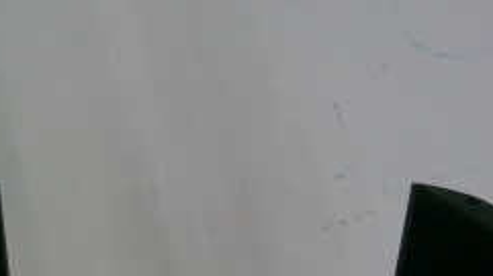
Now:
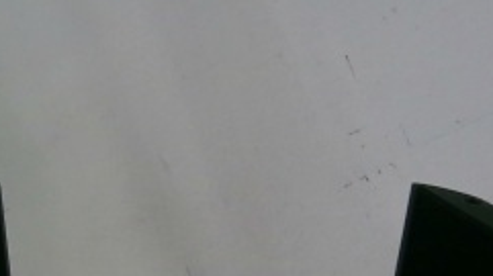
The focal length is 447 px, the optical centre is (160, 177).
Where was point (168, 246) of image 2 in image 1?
[149, 270]
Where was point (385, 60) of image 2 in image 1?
[371, 112]
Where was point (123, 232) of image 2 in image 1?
[107, 252]
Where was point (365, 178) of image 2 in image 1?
[343, 223]
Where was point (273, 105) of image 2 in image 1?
[263, 143]
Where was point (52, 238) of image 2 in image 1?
[35, 251]
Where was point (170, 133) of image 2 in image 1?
[162, 161]
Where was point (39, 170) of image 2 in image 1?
[30, 183]
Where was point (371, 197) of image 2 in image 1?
[348, 241]
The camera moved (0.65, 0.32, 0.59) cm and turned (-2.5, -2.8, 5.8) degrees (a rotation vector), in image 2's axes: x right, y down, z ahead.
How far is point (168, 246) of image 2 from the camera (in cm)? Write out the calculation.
In image 1: (149, 270)
Lens distortion: small
Without the rotation = (149, 270) rotated by (2.5, 2.8, -5.8) degrees = (179, 249)
Shift in x = 179 - 168 = 11 px
Pixels from centre = 179 - 160 = 19 px
Depth = (focal length * move right - pixels from centre * move ahead) / shift = (447 * 0.65 - 19 * 0.59) / 11 = (290.55 - 11.21) / 11 = 279.34 / 11 = 25.4 cm
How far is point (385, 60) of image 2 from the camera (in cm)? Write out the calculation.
In image 1: (371, 112)
Lens distortion: small
Without the rotation = (371, 112) rotated by (2.5, 2.8, -5.8) degrees = (391, 67)
Shift in y = 67 - 60 = 7 px, too small to triangulate
Estimated depth: about 26.5 cm
